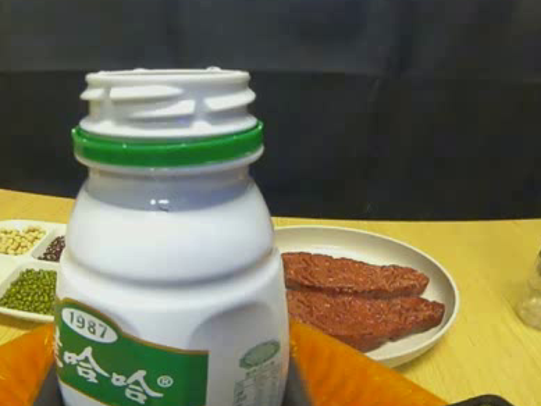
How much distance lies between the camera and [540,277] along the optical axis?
32.5 centimetres

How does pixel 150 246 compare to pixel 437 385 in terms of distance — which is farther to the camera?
pixel 437 385

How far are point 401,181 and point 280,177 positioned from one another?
0.206 m

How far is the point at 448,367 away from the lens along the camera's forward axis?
0.289 metres

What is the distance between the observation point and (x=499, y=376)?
275 millimetres

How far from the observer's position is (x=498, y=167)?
0.754 metres

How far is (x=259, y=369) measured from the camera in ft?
0.335

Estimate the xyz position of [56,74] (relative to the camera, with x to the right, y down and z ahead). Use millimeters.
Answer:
(-338, -232, 641)

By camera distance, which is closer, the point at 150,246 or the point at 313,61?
the point at 150,246

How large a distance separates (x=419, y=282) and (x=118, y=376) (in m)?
0.323

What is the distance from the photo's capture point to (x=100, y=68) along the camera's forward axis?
0.644 meters

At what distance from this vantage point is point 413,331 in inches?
12.16

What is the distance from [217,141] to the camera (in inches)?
3.26

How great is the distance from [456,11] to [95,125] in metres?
0.750

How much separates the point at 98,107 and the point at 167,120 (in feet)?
0.049

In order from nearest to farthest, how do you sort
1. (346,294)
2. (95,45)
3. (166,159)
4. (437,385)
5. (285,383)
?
1. (166,159)
2. (285,383)
3. (437,385)
4. (346,294)
5. (95,45)

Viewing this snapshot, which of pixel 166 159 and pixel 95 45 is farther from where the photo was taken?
pixel 95 45

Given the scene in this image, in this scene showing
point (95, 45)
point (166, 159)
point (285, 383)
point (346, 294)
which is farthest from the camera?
point (95, 45)

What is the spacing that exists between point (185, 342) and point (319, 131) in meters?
0.646

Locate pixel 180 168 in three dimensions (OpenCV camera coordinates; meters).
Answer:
(-0.016, -0.007, 0.081)

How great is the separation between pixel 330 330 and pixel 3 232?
12.80 inches

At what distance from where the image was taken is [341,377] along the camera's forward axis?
0.377 feet

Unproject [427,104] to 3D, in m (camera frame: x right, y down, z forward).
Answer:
(0.264, -0.173, 0.704)
